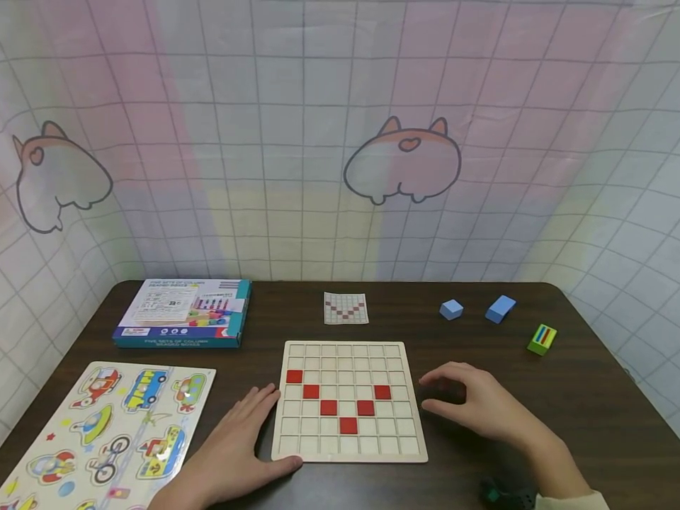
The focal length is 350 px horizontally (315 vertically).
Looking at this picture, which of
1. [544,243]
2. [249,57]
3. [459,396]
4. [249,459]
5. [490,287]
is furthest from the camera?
[490,287]

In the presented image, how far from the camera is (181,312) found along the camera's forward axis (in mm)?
676

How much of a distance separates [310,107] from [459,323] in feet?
1.753

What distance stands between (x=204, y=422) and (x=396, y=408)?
29.9 centimetres

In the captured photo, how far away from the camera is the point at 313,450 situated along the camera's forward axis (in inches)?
20.02

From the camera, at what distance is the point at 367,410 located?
1.842 feet

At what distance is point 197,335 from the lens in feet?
2.099

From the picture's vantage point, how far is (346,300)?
2.520 ft

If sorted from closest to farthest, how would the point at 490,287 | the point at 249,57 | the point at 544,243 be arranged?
the point at 249,57, the point at 544,243, the point at 490,287

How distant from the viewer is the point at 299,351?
2.120ft

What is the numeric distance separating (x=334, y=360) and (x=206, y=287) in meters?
0.324

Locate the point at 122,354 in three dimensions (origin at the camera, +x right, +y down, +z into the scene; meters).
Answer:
(-0.397, 0.201, 0.628)

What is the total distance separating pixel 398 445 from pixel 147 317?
0.507 m

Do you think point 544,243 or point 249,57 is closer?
point 249,57

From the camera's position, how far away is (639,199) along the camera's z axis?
0.667 m

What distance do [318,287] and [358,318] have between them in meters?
0.125

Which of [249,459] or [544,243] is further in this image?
[544,243]

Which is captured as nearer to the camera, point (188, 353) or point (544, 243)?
point (188, 353)

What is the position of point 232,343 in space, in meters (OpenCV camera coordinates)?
(-0.197, 0.180, 0.640)

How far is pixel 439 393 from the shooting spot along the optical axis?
0.588 meters

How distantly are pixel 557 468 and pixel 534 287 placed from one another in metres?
0.520

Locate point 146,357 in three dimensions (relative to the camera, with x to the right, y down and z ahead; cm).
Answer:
(-35.1, 20.6, 62.6)

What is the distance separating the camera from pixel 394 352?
654 mm
